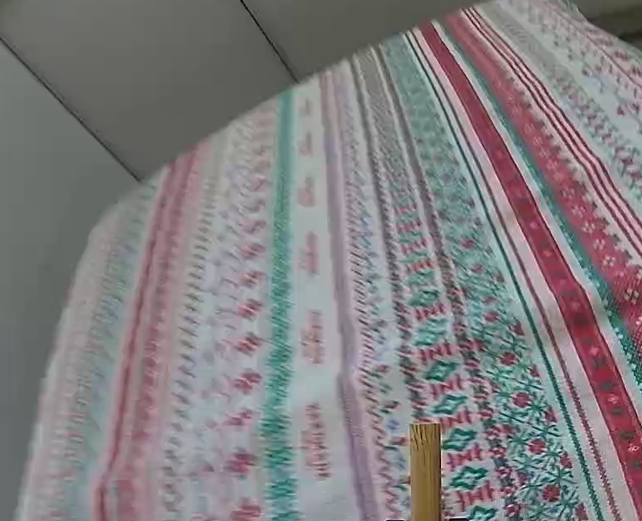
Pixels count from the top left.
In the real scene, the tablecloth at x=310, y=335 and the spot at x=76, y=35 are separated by 878 mm, point to point.
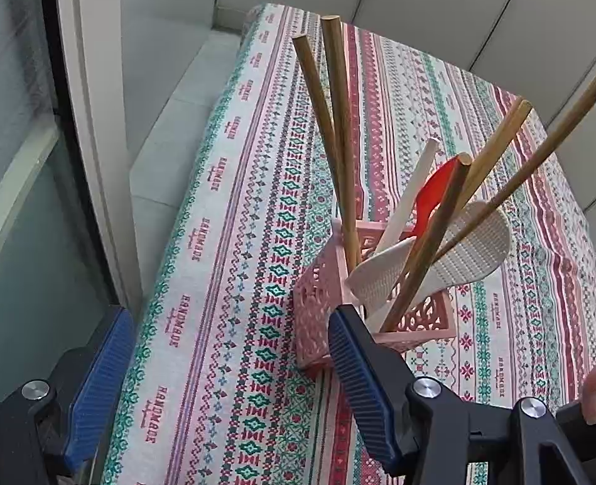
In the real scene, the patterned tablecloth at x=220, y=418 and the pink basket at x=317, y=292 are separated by 111 mm, point to point.
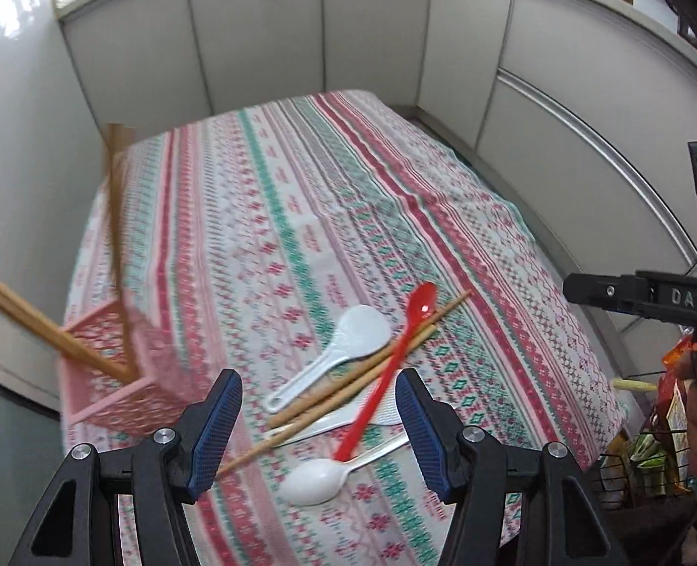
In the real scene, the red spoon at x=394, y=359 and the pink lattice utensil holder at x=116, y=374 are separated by 235 mm, point to point.
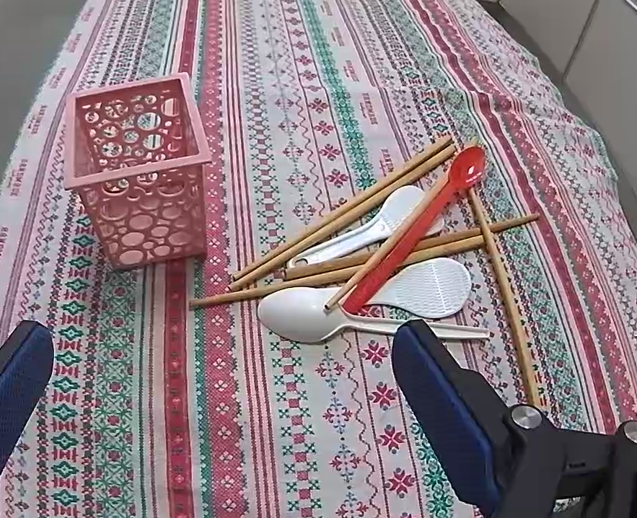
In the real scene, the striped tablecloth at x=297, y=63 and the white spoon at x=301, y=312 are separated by 286 mm, point to point.
